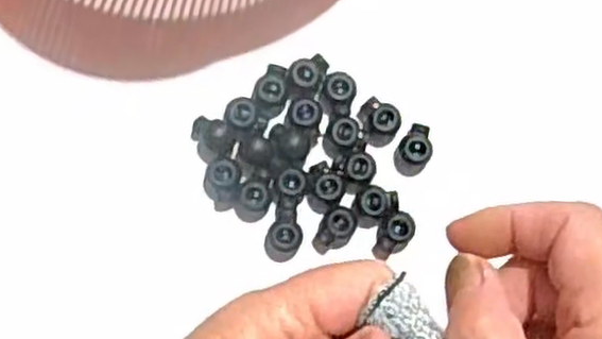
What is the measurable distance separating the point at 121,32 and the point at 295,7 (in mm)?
78

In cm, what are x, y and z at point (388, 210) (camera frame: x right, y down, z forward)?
(3.9, 1.9, 35.3)

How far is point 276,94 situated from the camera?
35.4 centimetres

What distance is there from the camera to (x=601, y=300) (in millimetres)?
224

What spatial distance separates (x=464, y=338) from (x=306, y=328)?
0.050 meters

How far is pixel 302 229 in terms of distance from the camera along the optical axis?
1.174ft

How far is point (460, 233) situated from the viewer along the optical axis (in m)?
0.262

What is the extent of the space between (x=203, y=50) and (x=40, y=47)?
2.72 inches

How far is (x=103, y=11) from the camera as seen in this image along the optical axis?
0.364m

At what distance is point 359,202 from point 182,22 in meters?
0.112

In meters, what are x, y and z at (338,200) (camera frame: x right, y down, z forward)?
(0.017, 0.014, 0.357)

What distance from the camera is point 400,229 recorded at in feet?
1.160

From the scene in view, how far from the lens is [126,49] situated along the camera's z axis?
14.33 inches

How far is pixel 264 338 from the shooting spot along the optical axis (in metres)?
0.251

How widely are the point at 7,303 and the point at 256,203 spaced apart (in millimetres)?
179

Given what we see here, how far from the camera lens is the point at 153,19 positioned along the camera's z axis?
0.365 m

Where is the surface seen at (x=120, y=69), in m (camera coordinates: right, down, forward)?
(-0.079, -0.044, 0.366)
